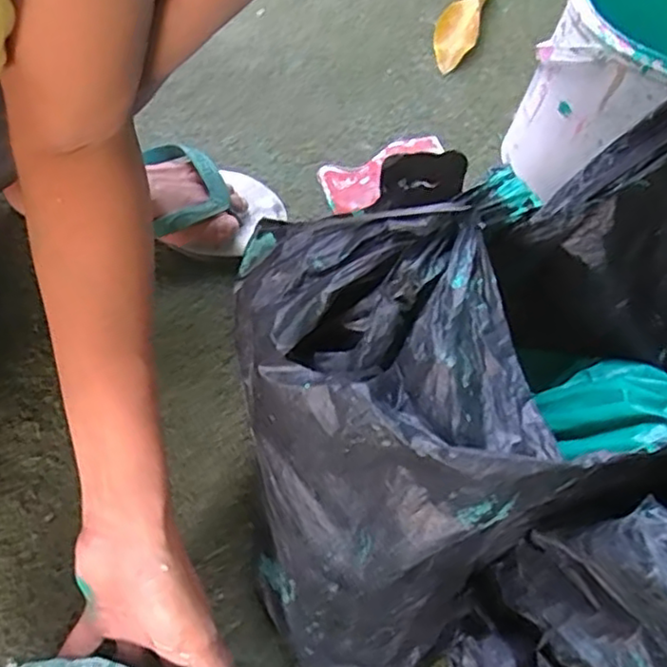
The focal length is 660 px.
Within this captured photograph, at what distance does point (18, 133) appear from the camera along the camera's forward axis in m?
0.350

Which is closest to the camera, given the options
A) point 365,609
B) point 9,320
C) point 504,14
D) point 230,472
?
point 365,609

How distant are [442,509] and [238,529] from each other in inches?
8.83

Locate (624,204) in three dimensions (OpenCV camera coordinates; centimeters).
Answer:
(17.4, -7.8, 41.0)

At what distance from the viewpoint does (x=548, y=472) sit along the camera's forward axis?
0.285 m

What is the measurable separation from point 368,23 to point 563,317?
52.0cm

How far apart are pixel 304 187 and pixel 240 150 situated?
0.087 meters

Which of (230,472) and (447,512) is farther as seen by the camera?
(230,472)

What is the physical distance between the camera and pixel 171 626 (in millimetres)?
337

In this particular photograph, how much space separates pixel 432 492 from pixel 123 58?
10.08 inches

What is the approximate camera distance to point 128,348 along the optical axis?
0.353 meters

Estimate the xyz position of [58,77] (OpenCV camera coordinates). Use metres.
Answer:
(-0.129, -0.120, 0.295)

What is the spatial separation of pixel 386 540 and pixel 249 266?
0.161 meters

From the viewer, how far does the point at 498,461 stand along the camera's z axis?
0.287 metres

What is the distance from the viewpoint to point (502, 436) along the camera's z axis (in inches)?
12.00

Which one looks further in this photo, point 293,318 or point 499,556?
point 499,556

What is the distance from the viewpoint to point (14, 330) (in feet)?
1.884

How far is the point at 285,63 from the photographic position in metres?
0.766

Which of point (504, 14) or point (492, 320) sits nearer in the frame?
point (492, 320)

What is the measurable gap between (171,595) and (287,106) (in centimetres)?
55.5

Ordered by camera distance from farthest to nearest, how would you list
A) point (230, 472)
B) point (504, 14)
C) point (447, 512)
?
point (504, 14) > point (230, 472) > point (447, 512)

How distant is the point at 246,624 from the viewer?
45.9 centimetres

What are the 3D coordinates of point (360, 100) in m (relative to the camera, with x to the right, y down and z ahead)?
(0.030, -0.265, 0.741)
